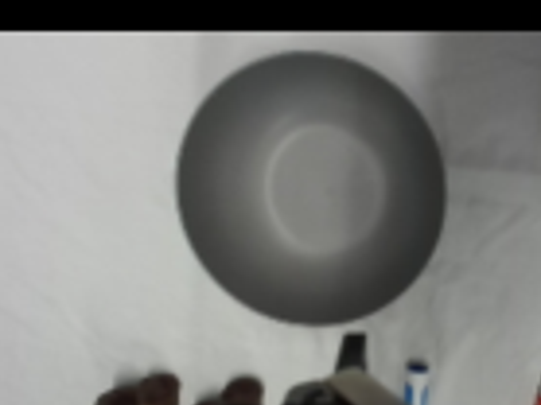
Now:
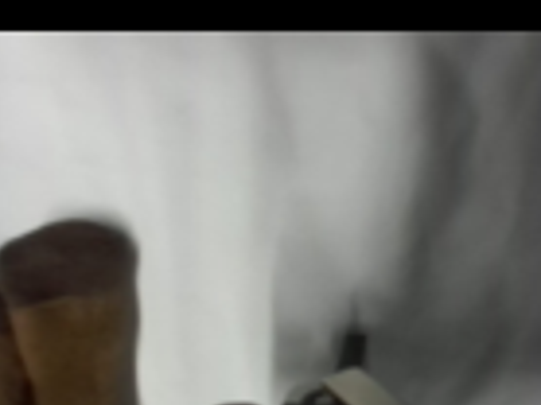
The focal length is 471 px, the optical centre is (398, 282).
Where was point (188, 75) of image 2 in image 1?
[288, 330]
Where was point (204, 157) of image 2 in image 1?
[291, 355]
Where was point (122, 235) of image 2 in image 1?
[259, 380]
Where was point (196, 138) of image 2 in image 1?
[289, 349]
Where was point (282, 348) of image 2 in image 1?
out of view
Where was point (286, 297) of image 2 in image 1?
hidden
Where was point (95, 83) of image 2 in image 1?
[256, 332]
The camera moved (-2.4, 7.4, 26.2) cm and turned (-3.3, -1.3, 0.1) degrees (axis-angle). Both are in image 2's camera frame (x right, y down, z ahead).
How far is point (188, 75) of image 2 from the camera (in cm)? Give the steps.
Match in image 1: (288, 330)
Lens distortion: small
With the camera's turn undone = (288, 330) rotated by (3.3, 1.3, -0.1) degrees = (300, 303)
Shift in y = 303 - 75 = 228 px
Pixels from centre = 303 - 282 = 21 px
Depth = (focal length * move down - pixels from centre * move ahead) / shift = (471 * 7.4 - 21 * 26.2) / 228 = (3485.4 - 550.2) / 228 = 2935.2 / 228 = 12.9 cm
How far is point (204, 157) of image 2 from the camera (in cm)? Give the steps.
Match in image 1: (291, 355)
Lens distortion: small
With the camera's turn undone = (291, 355) rotated by (3.3, 1.3, -0.1) degrees = (303, 327)
Shift in y = 327 - 157 = 170 px
Pixels from centre = 327 - 282 = 45 px
Depth = (focal length * move down - pixels from centre * move ahead) / shift = (471 * 7.4 - 45 * 26.2) / 170 = (3485.4 - 1179) / 170 = 2306.4 / 170 = 13.6 cm
